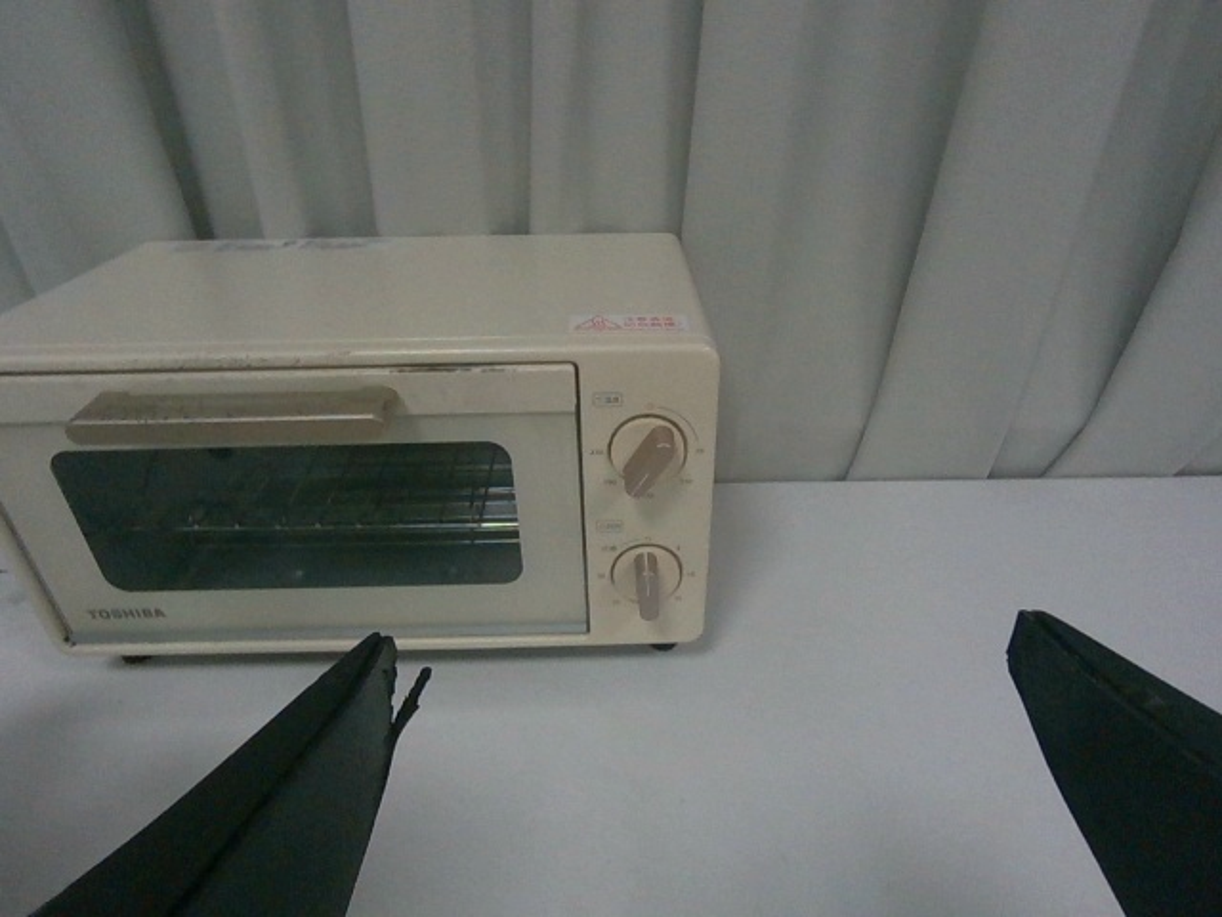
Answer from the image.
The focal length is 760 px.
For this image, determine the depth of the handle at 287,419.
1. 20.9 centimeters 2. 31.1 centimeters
2
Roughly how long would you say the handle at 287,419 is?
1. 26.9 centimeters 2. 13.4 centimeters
2
